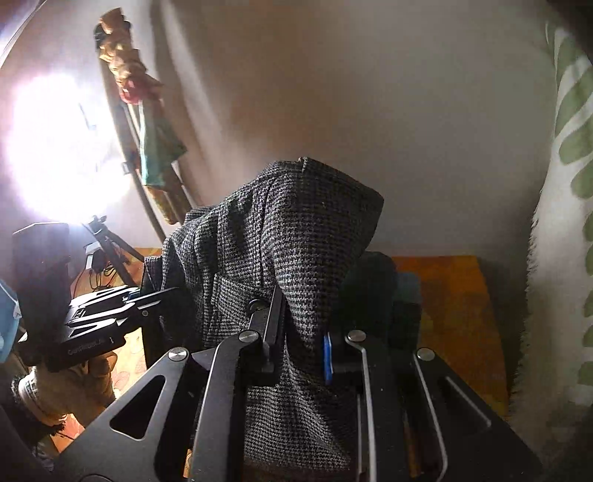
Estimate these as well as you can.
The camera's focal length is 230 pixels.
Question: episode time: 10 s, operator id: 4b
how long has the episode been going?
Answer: the episode time is 10 seconds.

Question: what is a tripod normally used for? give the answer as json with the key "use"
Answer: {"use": "holding a light or camera steady"}

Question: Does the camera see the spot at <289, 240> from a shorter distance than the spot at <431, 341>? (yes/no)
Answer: yes

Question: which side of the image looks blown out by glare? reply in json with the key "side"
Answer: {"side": "left"}

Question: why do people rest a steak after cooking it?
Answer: resting lets the juices settle back through the meat so less runs out when you cut it.

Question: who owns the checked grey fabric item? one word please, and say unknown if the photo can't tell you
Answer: unknown

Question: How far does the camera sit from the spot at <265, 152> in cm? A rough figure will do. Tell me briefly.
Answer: Estimated at 30 centimeters.

